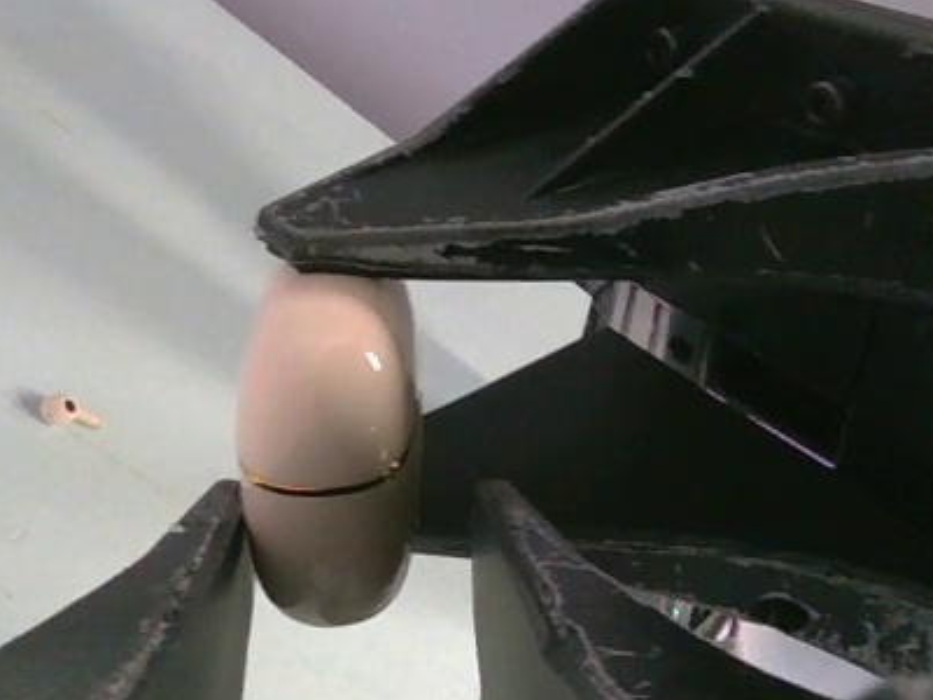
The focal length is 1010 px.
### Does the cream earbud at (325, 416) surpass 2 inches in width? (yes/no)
No

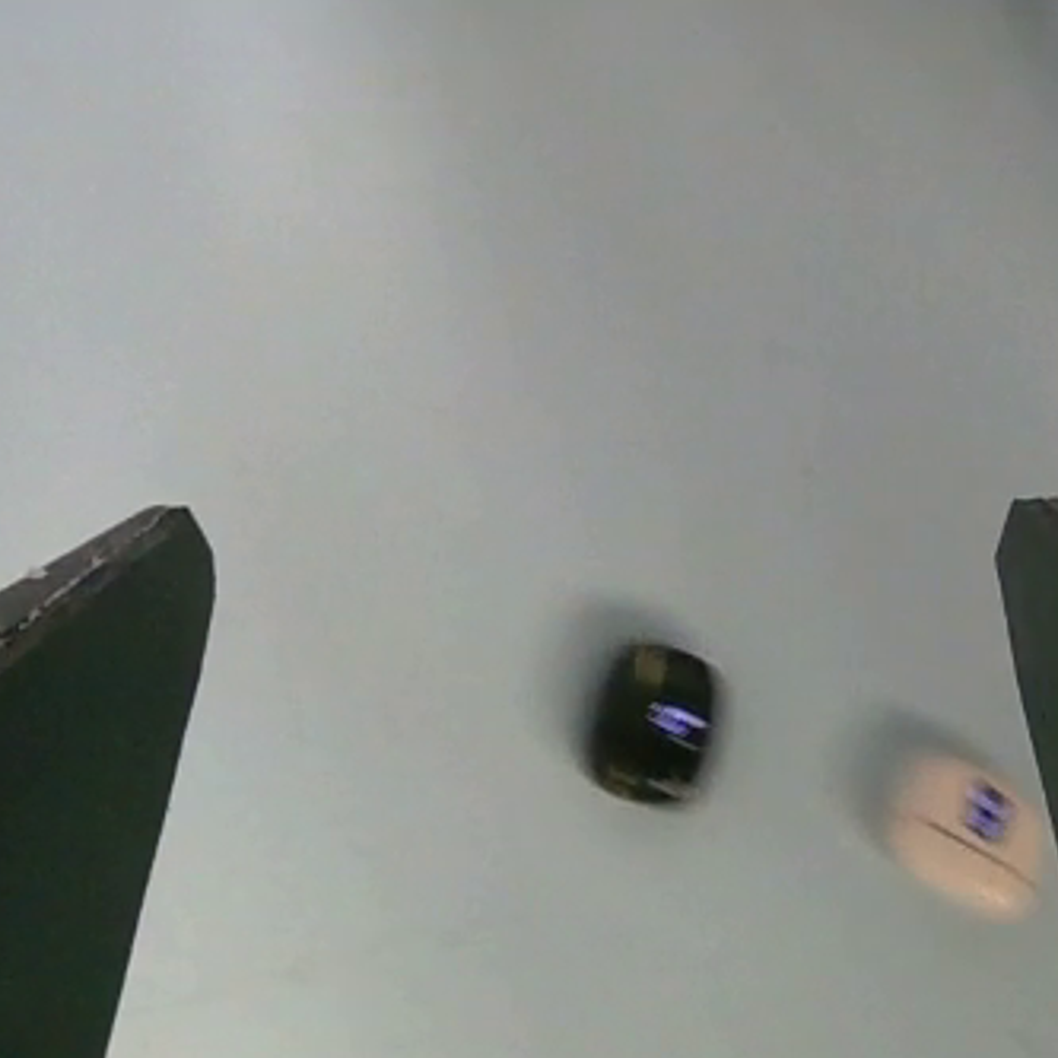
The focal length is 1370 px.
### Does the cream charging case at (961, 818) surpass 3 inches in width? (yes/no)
No

